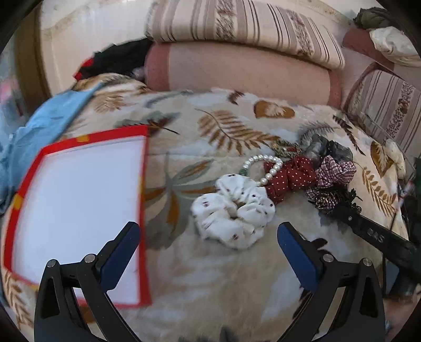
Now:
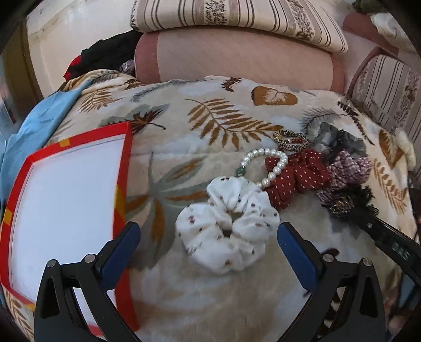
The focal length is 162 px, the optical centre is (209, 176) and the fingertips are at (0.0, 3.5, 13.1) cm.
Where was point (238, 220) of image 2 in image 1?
[241, 207]
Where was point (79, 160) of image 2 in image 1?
[97, 155]
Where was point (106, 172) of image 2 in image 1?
[125, 167]
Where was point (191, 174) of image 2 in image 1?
[201, 172]
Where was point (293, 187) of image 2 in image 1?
[286, 185]
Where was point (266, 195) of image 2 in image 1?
[264, 189]
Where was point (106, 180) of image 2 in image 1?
[125, 174]
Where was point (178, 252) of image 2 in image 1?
[191, 234]
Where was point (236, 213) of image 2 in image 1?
[240, 203]
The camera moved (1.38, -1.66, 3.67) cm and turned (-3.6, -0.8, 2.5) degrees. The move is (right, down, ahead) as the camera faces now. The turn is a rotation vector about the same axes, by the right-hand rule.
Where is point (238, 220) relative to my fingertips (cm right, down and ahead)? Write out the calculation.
Same point in image 1: (241, 207)
Lens distortion: small
Corrected for the turn = (241, 207) rotated by (3.6, 0.8, -2.5) degrees = (244, 195)
Parallax in y = 195 - 220 = -25 px
Pixels from centre = 195 - 176 = 19 px
Depth = (focal length × move down - pixels from centre × move ahead) / parallax = (162 × (-1.66) - 19 × 3.67) / (-25) = (-268.92 - 69.73) / (-25) = -338.65 / (-25) = 13.5 cm
Right of the camera = (x - centre x) × depth / focal length = (238 - 209) × 13.5 / 162 = 2.4 cm
Down from the camera = (y - centre y) × depth / focal length = (220 - 176) × 13.5 / 162 = 3.7 cm
From the fingertips = (right, down, depth) - fingertips = (2.4, 3.7, 13.5) - (0.0, 3.5, 13.1) = (2.4, 0.2, 0.4) cm
If I closed now, would that point be between the fingertips? maybe
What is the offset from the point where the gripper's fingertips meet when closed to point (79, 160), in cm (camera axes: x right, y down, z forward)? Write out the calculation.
Same point in image 1: (97, 155)
Lens distortion: too large to triangulate
Depth ≈ 19.5 cm
Right of the camera ≈ -20.7 cm
Down from the camera ≈ -2.5 cm
From the fingertips = (right, down, depth) - fingertips = (-20.7, -2.5, 19.5) - (0.0, 3.5, 13.1) = (-20.7, -6.0, 6.4) cm
If I closed now, would that point be between the fingertips? no
